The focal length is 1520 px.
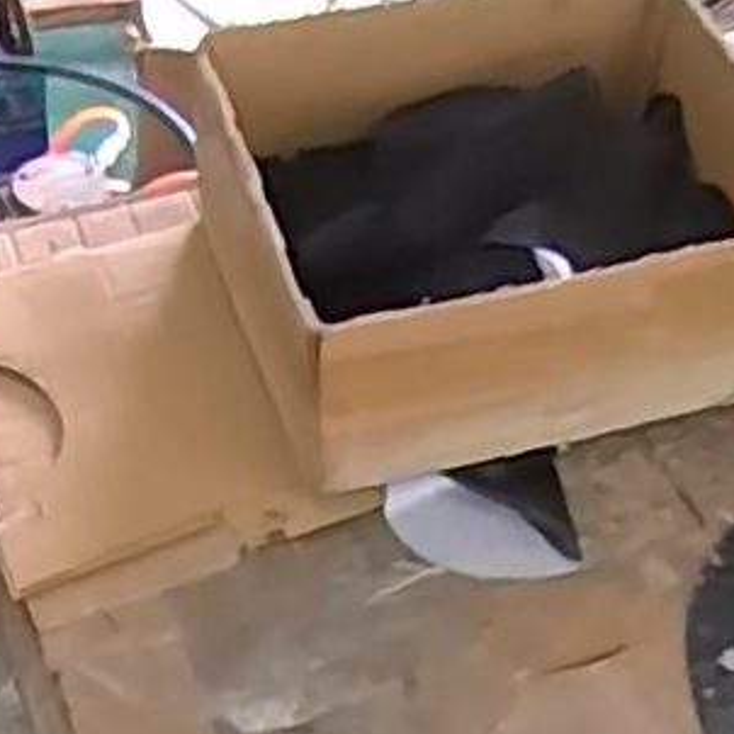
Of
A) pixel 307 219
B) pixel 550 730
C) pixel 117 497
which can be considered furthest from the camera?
pixel 307 219

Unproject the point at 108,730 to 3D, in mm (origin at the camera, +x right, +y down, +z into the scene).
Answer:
(-138, 194, 801)

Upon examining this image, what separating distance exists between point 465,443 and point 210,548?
0.517 ft

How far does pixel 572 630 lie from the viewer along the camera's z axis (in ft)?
2.771

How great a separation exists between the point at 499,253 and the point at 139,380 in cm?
23.4

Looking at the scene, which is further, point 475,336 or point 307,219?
point 307,219

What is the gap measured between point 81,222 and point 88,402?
18.4 centimetres

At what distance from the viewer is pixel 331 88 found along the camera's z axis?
3.388 ft

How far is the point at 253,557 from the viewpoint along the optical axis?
85.9 cm

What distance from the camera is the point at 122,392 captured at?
0.930 m

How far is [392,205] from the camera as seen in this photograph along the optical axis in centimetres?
94.8

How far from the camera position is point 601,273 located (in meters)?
0.805

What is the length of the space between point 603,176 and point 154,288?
29.5 centimetres

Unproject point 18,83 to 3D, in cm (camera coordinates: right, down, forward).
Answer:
(-46.9, -38.0, 203.3)

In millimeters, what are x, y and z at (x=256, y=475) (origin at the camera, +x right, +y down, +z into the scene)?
(-64, 63, 880)

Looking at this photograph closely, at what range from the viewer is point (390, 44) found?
3.320 ft

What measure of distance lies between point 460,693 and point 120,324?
327 mm

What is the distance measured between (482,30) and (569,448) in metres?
0.299

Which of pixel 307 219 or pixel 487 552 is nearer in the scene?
pixel 487 552

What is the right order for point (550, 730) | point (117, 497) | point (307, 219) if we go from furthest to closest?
point (307, 219)
point (117, 497)
point (550, 730)

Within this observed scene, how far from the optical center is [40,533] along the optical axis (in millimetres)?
862

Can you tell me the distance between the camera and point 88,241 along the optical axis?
3.404 ft

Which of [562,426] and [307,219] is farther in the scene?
[307,219]
